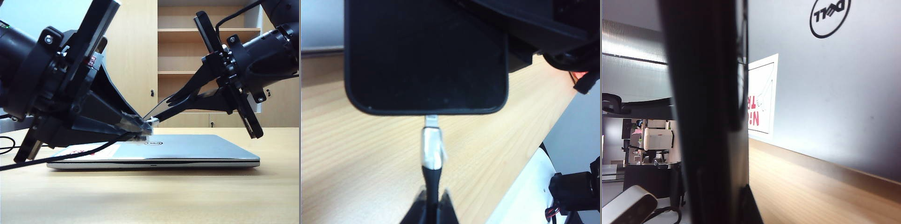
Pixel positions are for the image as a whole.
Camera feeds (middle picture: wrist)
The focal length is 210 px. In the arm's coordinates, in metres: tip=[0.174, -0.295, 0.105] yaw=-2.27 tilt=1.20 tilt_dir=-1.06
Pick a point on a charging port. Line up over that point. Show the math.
Charging port: at (431, 113)
Going straight down, the gripper lands at: (359, 211)
Offset right in the picture ≈ -0.017 m (measured parallel to the ground, though from here the point appears right of the landing spot)
Offset up in the picture ≈ 0.029 m
Picture right, in the arm's axes = (cos(yaw), sin(yaw)) = (cos(-2.27), sin(-2.27)) = (-0.644, -0.765)
Picture up, in the arm's axes = (-sin(yaw), cos(yaw)) = (0.765, -0.644)
Move = offset right × picture right + offset up × picture up = -0.017 × (-0.644, -0.765) + 0.029 × (0.765, -0.644) = (0.033, -0.006) m
New position = tip + move = (0.174, -0.295) + (0.033, -0.006) = (0.207, -0.301) m
Distance to move = √(0.033² + (-0.006)²) = 0.034 m
Lined up before moving (within 0.02 m)? 0.034 ≥ 0.02, so no
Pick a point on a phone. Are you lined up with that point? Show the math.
Phone: at (427, 56)
Going straight down, the gripper lands at: (359, 211)
Offset right in the picture ≈ -0.027 m (measured parallel to the ground, though from here the point appears right of the landing spot)
Offset up in the picture ≈ 0.049 m
Picture right, in the arm's axes = (cos(yaw), sin(yaw)) = (cos(-2.27), sin(-2.27)) = (-0.644, -0.765)
Picture up, in the arm's axes = (-sin(yaw), cos(yaw)) = (0.765, -0.644)
Move = offset right × picture right + offset up × picture up = -0.027 × (-0.644, -0.765) + 0.049 × (0.765, -0.644) = (0.055, -0.011) m
New position = tip + move = (0.174, -0.295) + (0.055, -0.011) = (0.229, -0.306) m
Distance to move = √(0.055² + (-0.011)²) = 0.056 m
Lined up (within 0.02 m)? 0.056 ≥ 0.02, so no
